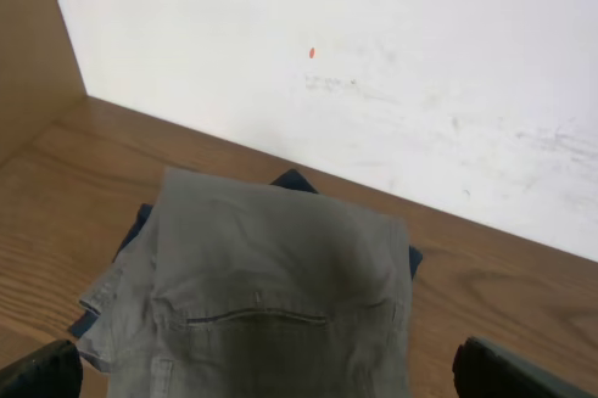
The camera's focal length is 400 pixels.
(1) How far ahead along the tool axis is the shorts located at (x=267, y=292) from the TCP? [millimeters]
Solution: 226 millimeters
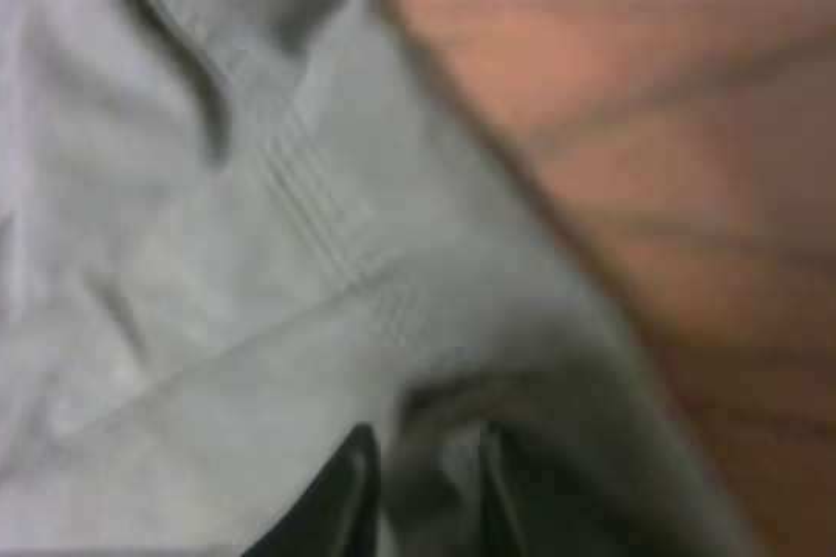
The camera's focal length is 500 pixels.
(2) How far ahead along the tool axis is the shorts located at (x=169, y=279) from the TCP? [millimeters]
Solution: 59 millimeters
